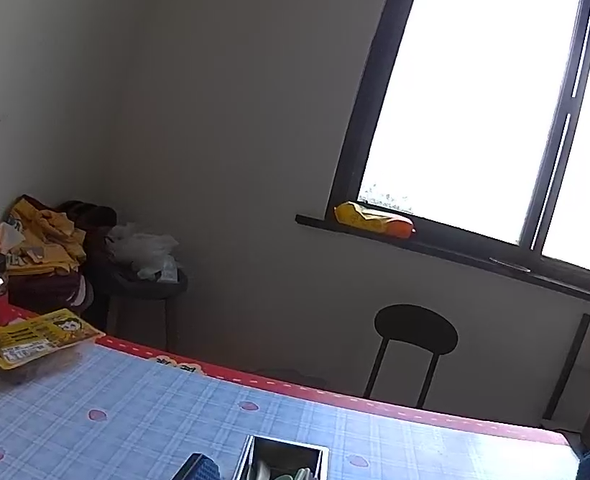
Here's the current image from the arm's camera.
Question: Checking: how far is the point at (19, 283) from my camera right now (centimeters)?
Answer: Around 87.7 centimeters.

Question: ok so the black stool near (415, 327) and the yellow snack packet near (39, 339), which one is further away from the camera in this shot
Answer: The black stool, by depth.

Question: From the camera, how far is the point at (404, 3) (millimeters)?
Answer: It's roughly 1346 millimeters from the lens.

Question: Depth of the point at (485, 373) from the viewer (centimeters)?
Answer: Around 136.1 centimeters.

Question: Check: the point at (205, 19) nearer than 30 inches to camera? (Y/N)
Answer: N

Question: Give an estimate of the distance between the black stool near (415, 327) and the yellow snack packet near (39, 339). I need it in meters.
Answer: The distance is about 0.966 meters.

